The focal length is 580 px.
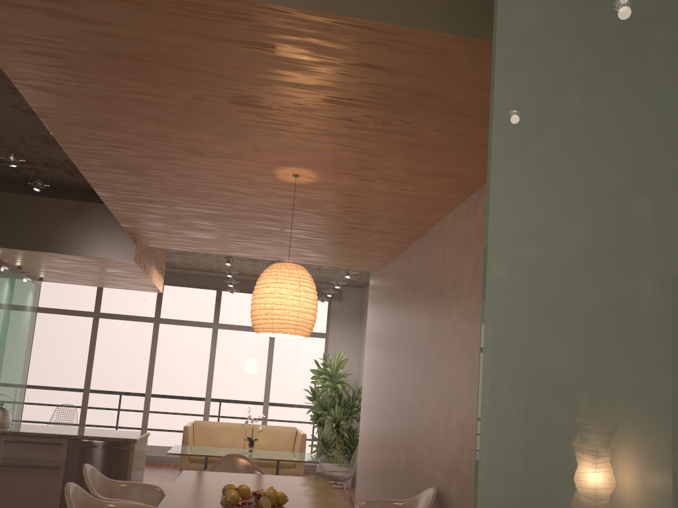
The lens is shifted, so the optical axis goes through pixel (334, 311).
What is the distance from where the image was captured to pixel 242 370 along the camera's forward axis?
10.4 metres

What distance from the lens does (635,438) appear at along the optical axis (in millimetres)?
949

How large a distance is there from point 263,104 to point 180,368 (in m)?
8.06

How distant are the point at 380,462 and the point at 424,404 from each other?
1403mm

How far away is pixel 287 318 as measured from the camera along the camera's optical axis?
3.41m

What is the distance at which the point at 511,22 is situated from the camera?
3.31 ft

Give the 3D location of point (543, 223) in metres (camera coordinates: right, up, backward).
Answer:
(0.35, 0.14, -0.97)

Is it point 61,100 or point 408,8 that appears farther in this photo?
point 61,100

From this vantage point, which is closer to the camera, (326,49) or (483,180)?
(326,49)

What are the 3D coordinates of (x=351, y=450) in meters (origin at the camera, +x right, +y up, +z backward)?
(0.25, -2.16, -9.06)

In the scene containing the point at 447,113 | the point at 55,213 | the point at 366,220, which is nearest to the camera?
the point at 447,113

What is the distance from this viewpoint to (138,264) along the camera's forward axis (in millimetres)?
6297

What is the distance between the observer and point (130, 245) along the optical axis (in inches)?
239

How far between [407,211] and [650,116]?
3.27 meters

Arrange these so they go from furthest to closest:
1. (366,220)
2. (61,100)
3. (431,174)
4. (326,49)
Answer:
(366,220)
(431,174)
(61,100)
(326,49)

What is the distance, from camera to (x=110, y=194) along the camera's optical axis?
4413 millimetres

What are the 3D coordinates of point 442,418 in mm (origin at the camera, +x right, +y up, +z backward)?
(734, -734, -3980)

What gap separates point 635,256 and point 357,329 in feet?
32.4

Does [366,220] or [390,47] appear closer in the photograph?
[390,47]

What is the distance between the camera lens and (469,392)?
355 centimetres

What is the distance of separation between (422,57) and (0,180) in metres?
5.51

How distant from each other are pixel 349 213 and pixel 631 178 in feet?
11.4

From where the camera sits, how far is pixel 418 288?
4.84 metres
